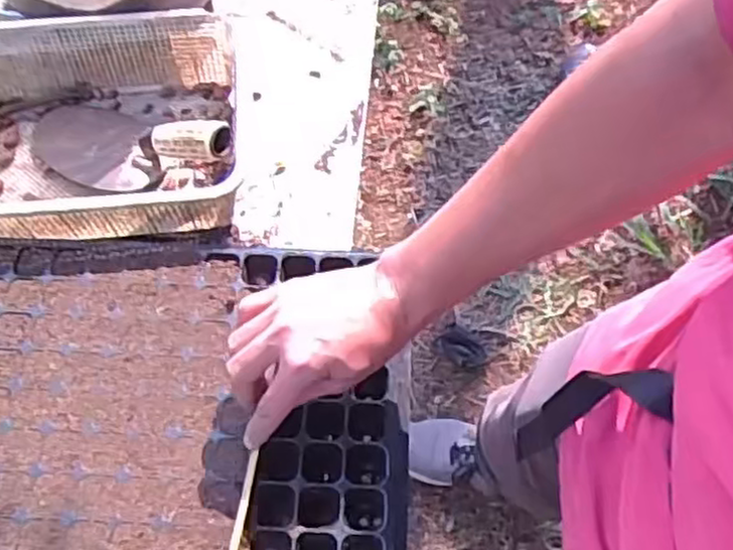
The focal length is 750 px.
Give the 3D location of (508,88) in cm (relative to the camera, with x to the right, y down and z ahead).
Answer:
(30.5, -40.0, 160.1)

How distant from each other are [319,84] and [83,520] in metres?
0.465

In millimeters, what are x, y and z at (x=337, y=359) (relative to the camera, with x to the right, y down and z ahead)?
(-18, 54, 481)

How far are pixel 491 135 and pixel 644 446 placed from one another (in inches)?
47.38

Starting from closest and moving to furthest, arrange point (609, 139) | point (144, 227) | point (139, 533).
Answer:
1. point (609, 139)
2. point (139, 533)
3. point (144, 227)

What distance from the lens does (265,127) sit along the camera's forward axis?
726 millimetres

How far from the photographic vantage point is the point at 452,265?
0.464 metres

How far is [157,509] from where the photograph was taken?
1.696 ft

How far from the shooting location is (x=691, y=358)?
0.345m

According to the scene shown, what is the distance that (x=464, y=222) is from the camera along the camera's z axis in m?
0.450

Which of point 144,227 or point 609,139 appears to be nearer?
point 609,139

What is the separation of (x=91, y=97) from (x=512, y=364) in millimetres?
866

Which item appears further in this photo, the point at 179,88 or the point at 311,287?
the point at 179,88

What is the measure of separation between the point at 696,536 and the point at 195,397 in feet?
1.186

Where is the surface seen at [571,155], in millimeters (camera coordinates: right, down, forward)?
(111, -65, 405)

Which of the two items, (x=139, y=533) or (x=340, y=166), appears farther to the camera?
(x=340, y=166)

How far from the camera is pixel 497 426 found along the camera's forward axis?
758 mm

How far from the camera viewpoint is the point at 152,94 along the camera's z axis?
0.736 metres

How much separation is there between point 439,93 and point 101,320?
3.726 ft

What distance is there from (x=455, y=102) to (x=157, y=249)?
107.5cm

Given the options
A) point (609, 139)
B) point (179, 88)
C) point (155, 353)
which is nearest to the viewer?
point (609, 139)

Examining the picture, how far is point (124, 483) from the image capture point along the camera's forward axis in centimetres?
52.5

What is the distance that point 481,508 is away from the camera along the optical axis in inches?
48.89
